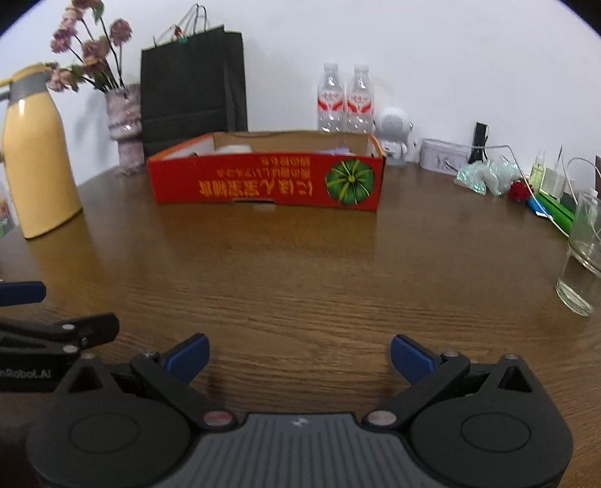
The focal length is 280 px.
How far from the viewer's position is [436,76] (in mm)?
475

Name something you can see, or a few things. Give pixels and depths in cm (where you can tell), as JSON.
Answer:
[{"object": "drinking glass", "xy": [580, 259]}, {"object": "wooden table", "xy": [300, 270], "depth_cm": 23.8}, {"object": "black paper bag", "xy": [193, 86], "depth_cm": 48.4}, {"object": "white speaker", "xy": [392, 131], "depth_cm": 52.2}, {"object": "yellow flask", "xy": [37, 150]}]

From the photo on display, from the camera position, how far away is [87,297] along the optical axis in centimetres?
20.4

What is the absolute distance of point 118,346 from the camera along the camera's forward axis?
163 millimetres

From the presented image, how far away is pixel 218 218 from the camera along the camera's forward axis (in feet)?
1.076

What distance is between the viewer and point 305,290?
216 millimetres

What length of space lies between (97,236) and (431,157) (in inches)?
25.21

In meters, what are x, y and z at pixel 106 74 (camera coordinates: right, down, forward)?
(-0.496, -0.496, 0.443)

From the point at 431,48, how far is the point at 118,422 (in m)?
0.745

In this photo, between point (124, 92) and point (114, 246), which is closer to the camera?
point (114, 246)

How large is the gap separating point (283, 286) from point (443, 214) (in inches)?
10.23

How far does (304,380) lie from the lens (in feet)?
0.495

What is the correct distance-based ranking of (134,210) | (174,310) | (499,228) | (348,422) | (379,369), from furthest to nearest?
(134,210) > (499,228) > (174,310) > (379,369) > (348,422)

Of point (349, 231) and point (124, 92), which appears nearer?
point (349, 231)

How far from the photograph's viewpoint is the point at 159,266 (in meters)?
0.245

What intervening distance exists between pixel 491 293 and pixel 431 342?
9.4 cm

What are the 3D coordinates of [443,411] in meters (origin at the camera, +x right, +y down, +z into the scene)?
(0.033, 0.033, 0.053)

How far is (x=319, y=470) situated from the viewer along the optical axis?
39mm
